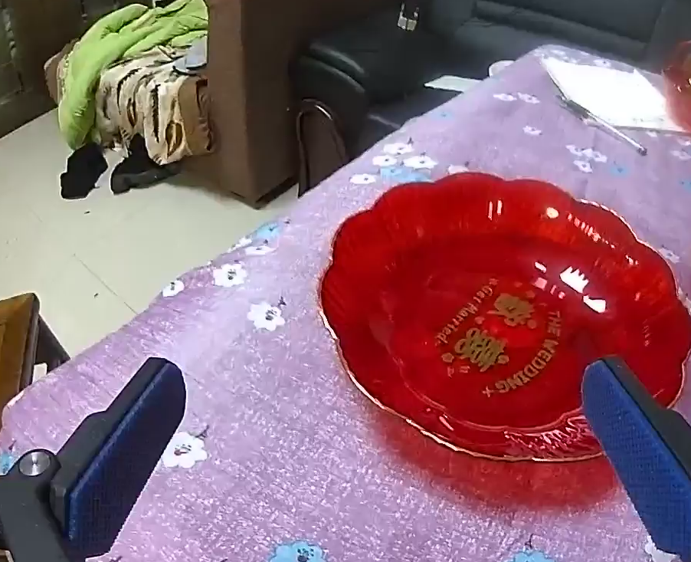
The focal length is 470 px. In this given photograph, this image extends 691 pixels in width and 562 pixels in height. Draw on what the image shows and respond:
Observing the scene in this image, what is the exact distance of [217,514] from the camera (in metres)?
0.190

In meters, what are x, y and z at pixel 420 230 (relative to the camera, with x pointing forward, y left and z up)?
(0.294, -0.047, 0.032)

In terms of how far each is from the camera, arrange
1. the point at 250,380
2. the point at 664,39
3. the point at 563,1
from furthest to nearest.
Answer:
the point at 563,1
the point at 664,39
the point at 250,380

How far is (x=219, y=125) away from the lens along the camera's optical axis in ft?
4.589

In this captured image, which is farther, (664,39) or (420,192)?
(664,39)

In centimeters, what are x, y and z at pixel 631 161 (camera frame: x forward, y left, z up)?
(40.0, -28.7, 11.4)

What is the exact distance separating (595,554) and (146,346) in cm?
25.3

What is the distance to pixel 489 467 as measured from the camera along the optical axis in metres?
0.206

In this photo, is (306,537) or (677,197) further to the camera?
(677,197)

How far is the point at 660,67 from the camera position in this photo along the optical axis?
3.546 ft

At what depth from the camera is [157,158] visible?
5.297 feet

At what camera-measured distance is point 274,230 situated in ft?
1.066

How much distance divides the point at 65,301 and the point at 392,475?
4.631 feet

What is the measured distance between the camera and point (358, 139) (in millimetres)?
1320

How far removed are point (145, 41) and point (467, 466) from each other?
6.876ft

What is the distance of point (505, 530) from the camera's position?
0.181 metres

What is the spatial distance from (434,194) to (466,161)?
0.360ft

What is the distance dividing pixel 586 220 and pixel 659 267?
0.194 ft

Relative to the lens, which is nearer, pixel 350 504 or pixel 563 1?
pixel 350 504

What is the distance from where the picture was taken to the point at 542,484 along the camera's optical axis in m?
0.195

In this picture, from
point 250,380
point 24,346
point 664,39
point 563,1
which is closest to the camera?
point 250,380

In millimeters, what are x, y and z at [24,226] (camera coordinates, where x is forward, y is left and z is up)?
(1576, 1304, 172)

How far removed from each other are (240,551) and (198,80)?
146.8 centimetres
